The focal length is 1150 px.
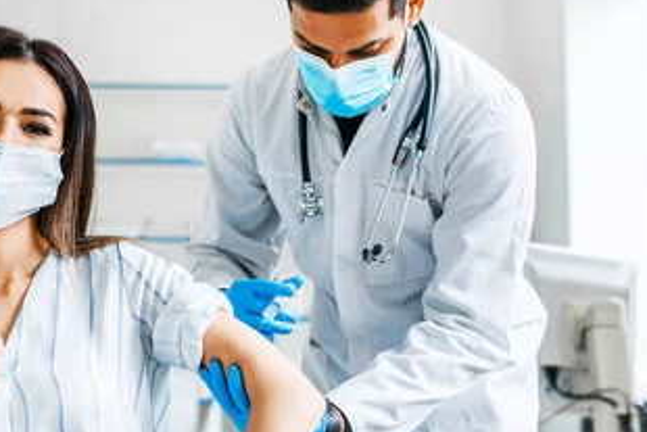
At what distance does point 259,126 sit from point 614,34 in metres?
2.75

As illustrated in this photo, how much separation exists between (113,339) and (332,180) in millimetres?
443

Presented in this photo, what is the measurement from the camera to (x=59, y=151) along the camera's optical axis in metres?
1.31

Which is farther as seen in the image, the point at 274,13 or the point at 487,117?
the point at 274,13

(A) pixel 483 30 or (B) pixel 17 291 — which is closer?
(B) pixel 17 291

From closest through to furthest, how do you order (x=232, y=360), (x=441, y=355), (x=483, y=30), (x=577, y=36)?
(x=232, y=360)
(x=441, y=355)
(x=577, y=36)
(x=483, y=30)

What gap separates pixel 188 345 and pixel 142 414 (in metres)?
0.10

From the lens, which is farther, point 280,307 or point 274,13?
point 274,13

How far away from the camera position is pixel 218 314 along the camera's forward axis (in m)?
1.22

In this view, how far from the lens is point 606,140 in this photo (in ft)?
13.2

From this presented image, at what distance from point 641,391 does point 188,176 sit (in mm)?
1941

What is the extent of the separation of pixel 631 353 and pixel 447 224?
1.31 meters

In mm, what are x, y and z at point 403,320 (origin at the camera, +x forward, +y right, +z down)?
(1562, 108, 141)

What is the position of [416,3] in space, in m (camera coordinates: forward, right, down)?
(1.51, 0.12, -0.27)

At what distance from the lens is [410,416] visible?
1.39 meters

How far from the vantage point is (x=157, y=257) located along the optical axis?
130 cm

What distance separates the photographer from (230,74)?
4.69m

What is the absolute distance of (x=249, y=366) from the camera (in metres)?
1.18

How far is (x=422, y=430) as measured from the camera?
147cm

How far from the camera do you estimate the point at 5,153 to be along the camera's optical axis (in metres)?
1.25

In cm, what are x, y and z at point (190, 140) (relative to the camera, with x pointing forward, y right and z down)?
(453, -52, -30)

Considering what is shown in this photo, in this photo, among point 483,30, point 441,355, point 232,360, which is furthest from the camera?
point 483,30

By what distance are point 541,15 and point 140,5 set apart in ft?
5.24
